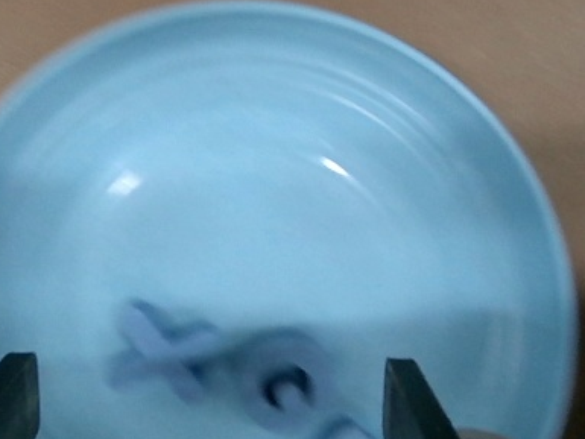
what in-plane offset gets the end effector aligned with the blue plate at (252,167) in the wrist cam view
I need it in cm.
Right 1.1 cm; up 5.8 cm.

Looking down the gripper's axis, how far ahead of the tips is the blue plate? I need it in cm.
3.3 cm.

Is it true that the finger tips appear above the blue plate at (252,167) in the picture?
No.

